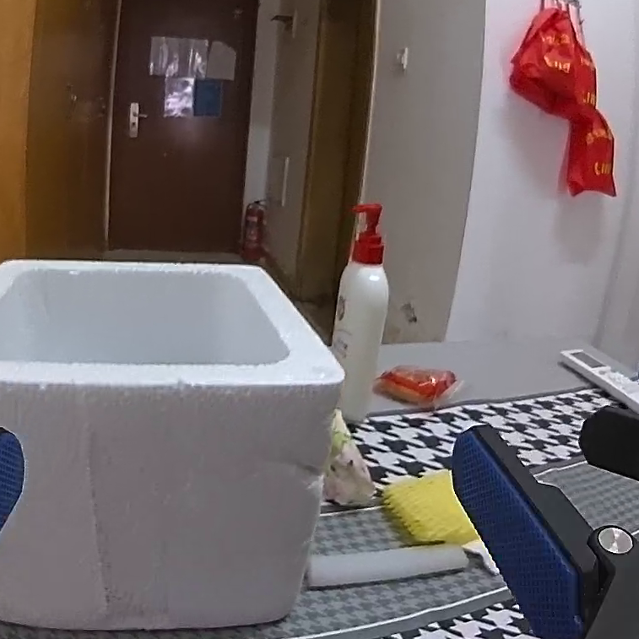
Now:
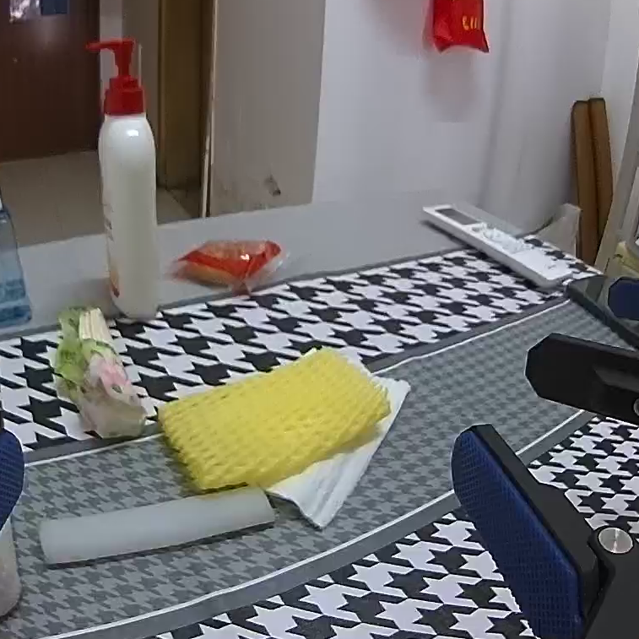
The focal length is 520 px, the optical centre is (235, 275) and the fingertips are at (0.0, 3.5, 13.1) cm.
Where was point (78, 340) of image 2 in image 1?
[334, 431]
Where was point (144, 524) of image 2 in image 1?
[379, 563]
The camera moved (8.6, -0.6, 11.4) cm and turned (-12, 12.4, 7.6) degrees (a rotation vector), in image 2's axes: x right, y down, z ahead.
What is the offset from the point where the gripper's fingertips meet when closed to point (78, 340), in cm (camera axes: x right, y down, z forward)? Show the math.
Match in image 1: (334, 431)
Lens distortion: too large to triangulate
Estimated depth ≈ 29.3 cm
Right of the camera ≈ -9.2 cm
Down from the camera ≈ 3.8 cm
From the fingertips = (right, down, depth) - fingertips = (-9.2, 3.8, 29.3) - (0.0, 3.5, 13.1) = (-9.2, 0.3, 16.2) cm
Would the fingertips close on that exact spot? no
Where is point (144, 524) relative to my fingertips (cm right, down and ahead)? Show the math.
Match in image 1: (379, 563)
Lens distortion: too large to triangulate
Estimated depth ≈ 21.3 cm
Right of the camera ≈ -4.1 cm
Down from the camera ≈ 11.2 cm
From the fingertips = (right, down, depth) - fingertips = (-4.1, 11.2, 21.3) - (0.0, 3.5, 13.1) = (-4.1, 7.7, 8.2) cm
Would the fingertips close on that exact spot? no
